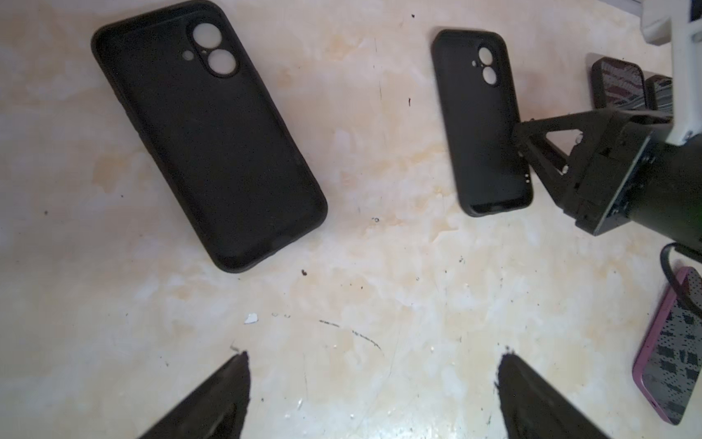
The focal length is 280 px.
<question>Which lies at the greater depth: point (x=511, y=147) or point (x=259, y=38)?</question>
<answer>point (x=511, y=147)</answer>
<question>I'd like the distance from the camera to point (x=394, y=350). [cm] Just the number.</question>
<answer>19.7</answer>
<question>Distance of point (x=514, y=60) from the lens (cm)? Just the number.</question>
<answer>25.5</answer>
